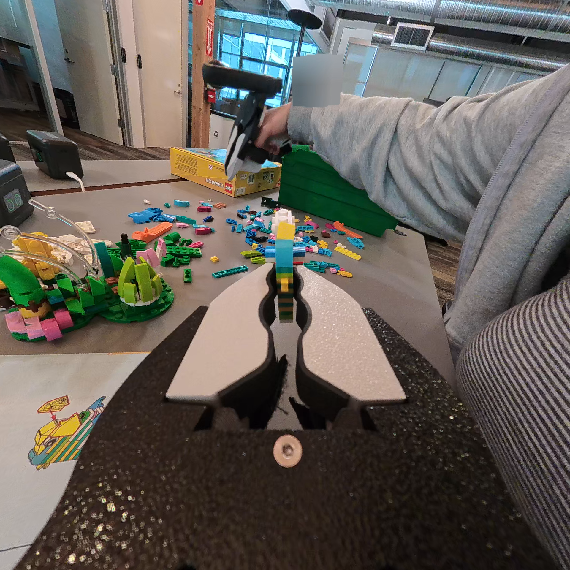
Seen from the camera, the spot at (34, 222) lies at a depth of 290 millimeters.
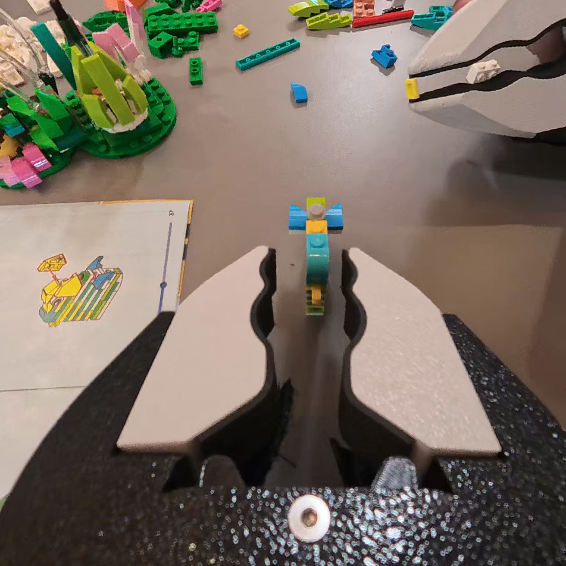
Seen from the camera, the spot at (170, 29) lies at a depth of 250 millimeters.
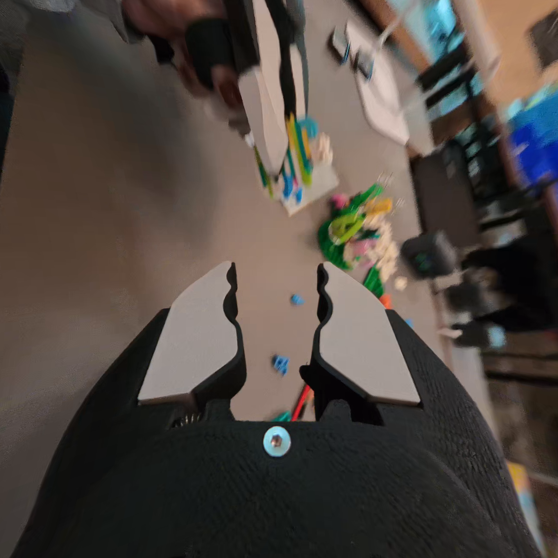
Seen from the camera, the spot at (493, 164) lies at a depth of 1398 millimeters.
